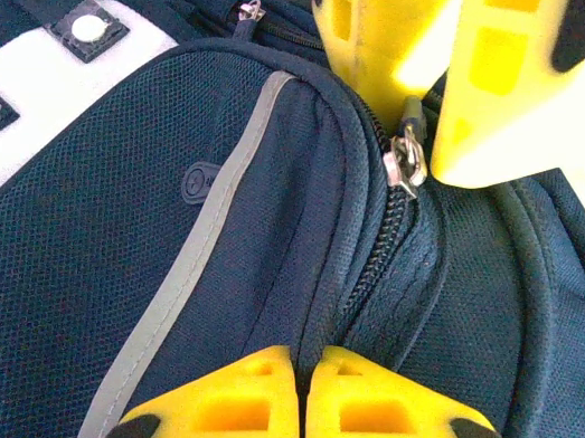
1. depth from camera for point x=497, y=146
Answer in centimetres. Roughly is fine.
8
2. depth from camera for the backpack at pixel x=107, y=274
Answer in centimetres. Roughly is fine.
14
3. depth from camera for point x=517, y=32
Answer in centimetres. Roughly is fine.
6
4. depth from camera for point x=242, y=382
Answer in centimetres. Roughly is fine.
7
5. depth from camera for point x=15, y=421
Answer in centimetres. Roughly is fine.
13
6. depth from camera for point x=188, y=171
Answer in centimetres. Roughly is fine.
14
